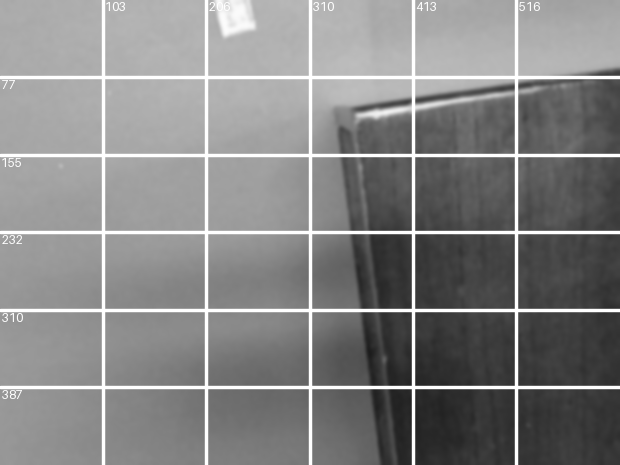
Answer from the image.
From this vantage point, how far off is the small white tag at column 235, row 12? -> approximately 0.513 m
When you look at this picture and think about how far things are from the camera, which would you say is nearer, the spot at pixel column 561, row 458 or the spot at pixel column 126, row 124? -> the spot at pixel column 561, row 458
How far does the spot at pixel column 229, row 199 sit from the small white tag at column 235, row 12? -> approximately 0.131 m
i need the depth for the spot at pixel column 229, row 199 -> approximately 0.535 m
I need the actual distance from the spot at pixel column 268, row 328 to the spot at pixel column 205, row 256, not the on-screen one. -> approximately 0.072 m
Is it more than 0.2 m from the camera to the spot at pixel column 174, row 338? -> yes
